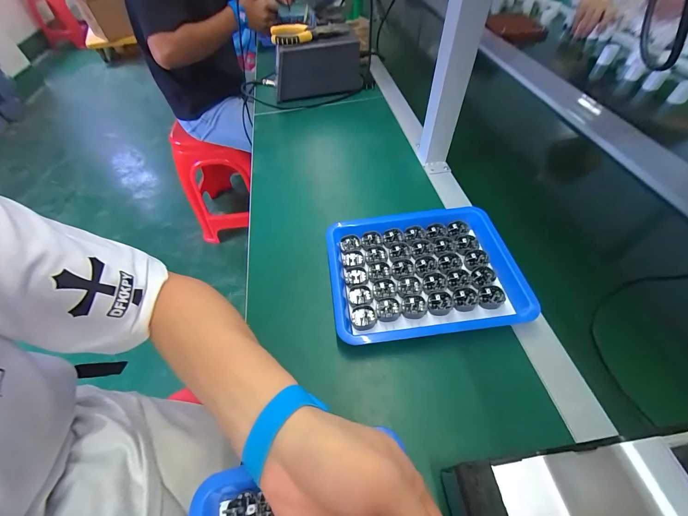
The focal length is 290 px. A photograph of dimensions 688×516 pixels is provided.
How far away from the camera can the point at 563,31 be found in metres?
0.999

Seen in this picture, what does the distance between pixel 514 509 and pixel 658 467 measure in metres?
0.080

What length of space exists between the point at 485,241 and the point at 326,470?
33.0cm

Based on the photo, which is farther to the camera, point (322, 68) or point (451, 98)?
point (322, 68)

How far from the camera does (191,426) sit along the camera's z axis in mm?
378

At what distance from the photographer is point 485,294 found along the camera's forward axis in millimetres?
335

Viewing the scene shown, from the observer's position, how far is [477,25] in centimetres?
39.4

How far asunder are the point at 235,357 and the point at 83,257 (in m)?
0.153

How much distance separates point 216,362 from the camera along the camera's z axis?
0.233 m

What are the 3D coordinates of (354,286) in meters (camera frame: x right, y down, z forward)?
(0.012, 0.034, 0.353)

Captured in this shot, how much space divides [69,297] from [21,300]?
2.6 cm

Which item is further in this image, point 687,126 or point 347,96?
point 687,126

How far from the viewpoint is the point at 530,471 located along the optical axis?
184 millimetres

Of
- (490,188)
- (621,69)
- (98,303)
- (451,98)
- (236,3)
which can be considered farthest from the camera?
(490,188)

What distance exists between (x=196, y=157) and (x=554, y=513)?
1.354 m

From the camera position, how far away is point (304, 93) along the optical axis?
692 mm

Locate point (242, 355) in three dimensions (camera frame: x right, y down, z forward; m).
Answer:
(-0.082, 0.079, 0.238)

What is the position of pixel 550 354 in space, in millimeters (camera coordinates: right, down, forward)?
(211, 99, 302)

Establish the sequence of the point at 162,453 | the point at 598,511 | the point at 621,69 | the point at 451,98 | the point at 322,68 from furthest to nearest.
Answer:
the point at 621,69 > the point at 322,68 > the point at 451,98 > the point at 162,453 > the point at 598,511

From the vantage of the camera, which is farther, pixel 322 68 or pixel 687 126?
pixel 687 126

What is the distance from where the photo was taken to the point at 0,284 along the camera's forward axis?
0.201 metres

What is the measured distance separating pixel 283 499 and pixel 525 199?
6.441 feet

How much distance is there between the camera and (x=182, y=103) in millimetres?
996
